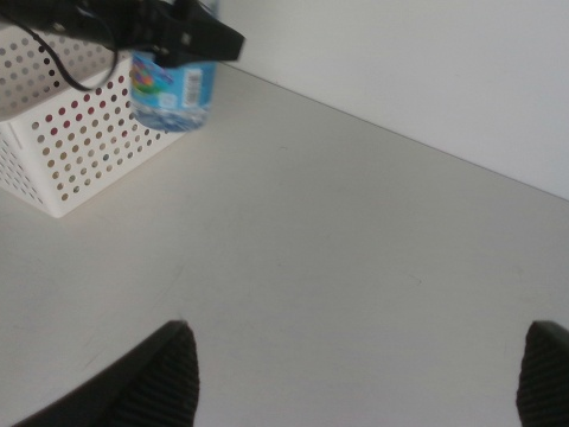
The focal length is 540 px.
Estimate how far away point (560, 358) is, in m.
0.10
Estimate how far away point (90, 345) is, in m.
0.50
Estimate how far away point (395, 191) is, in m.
0.65
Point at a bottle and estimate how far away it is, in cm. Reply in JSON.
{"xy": [171, 90], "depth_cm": 40.8}
